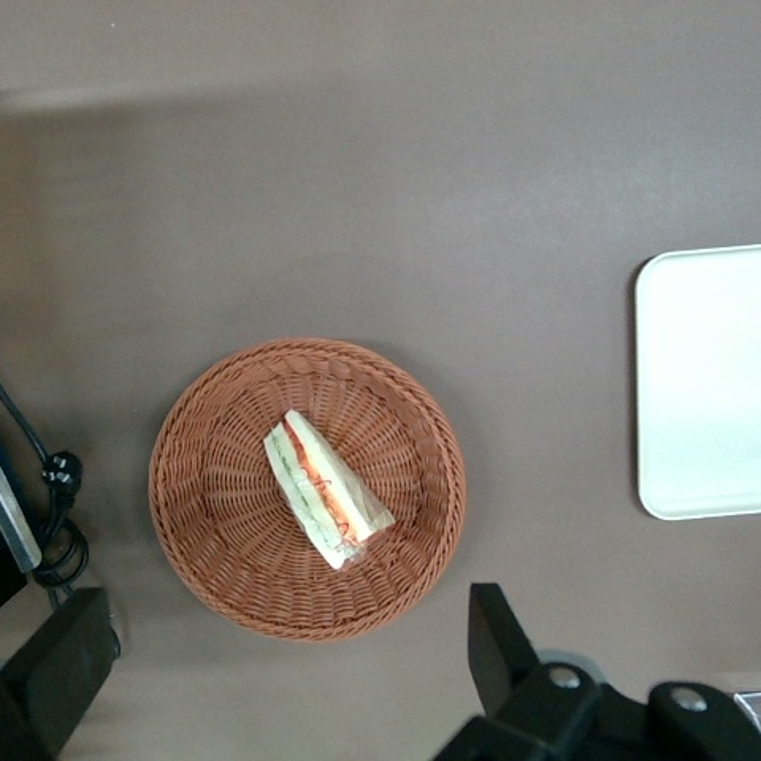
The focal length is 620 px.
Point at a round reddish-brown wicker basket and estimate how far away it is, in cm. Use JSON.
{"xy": [221, 539], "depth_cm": 62.2}
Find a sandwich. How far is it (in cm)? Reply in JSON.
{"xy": [325, 493], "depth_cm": 52.5}
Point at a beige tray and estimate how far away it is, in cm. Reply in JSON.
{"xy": [747, 381], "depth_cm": 60.2}
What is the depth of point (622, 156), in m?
0.57
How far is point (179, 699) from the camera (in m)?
0.67
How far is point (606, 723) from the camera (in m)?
0.10
